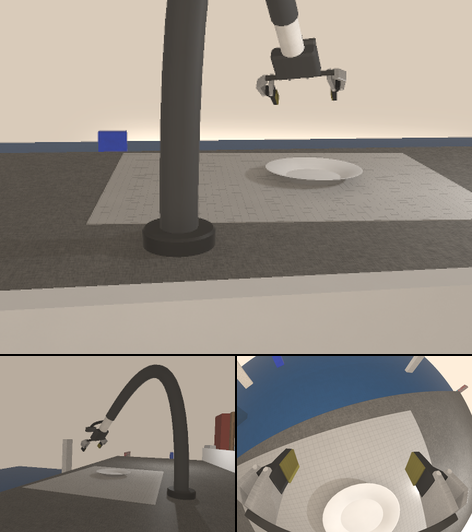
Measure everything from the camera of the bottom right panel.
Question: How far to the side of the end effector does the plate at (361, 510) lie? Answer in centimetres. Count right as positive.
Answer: +1.8

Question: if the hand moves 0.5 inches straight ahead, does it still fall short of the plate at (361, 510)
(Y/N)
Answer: Y.

